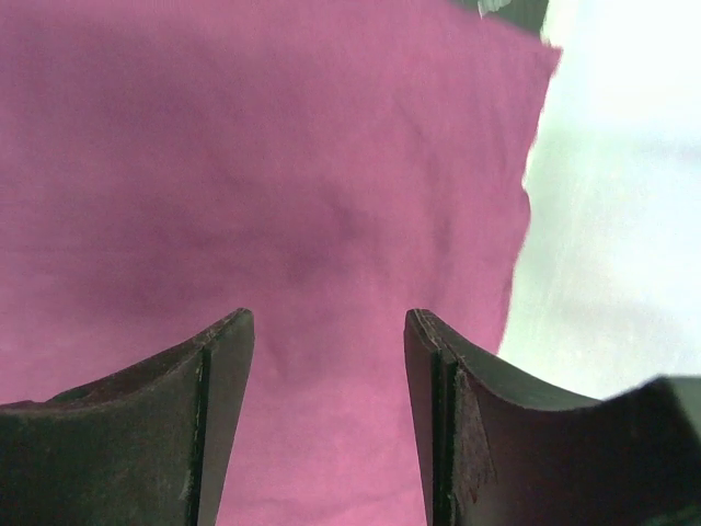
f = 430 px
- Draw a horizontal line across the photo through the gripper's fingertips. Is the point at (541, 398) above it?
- No
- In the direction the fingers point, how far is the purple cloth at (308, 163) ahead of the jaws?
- About 5.9 centimetres
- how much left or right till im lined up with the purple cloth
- Left by 0.8 centimetres
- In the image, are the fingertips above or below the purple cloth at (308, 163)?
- Below
